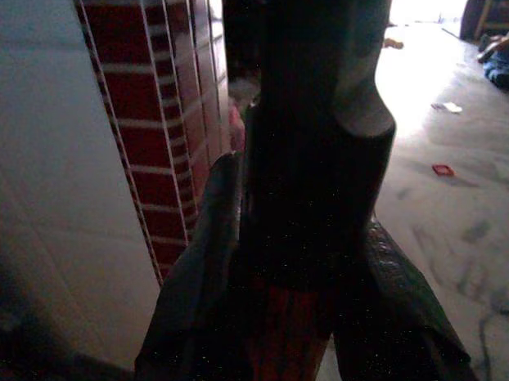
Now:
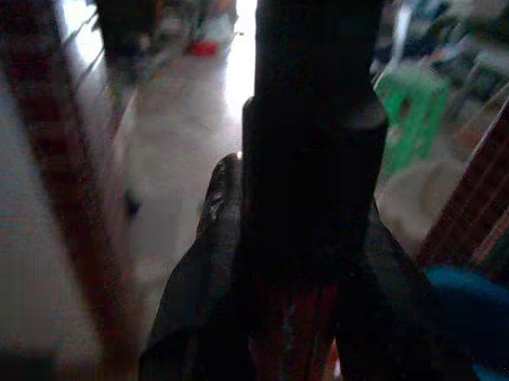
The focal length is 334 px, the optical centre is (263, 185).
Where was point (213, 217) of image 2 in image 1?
on the gripper
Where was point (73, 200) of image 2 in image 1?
[170, 249]
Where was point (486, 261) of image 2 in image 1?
out of view
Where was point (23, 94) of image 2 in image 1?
[119, 126]
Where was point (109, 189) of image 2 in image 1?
hidden
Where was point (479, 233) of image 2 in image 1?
out of view
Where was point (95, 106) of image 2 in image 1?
[206, 137]
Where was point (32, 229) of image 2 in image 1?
[131, 269]
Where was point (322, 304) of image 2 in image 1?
on the gripper
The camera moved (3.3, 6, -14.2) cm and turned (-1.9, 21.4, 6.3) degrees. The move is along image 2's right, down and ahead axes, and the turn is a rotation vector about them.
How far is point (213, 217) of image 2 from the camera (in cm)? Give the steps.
Same point in image 1: it moves with the camera, so can't triangulate
Depth: about 7.2 cm
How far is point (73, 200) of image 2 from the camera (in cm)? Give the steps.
Same point in image 1: (170, 249)
Lens distortion: small
With the camera's turn undone = (170, 249) rotated by (1.9, -21.4, -6.3) degrees = (23, 268)
Parallax in y = 268 - 200 = 68 px
Pixels from centre = 268 - 185 = 83 px
Depth = (focal length * move down - pixels from centre * move ahead) / parallax = (334 * 6 - 83 * (-14.2)) / 68 = (2004 - (-1178.6)) / 68 = 3182.6 / 68 = 46.8 cm
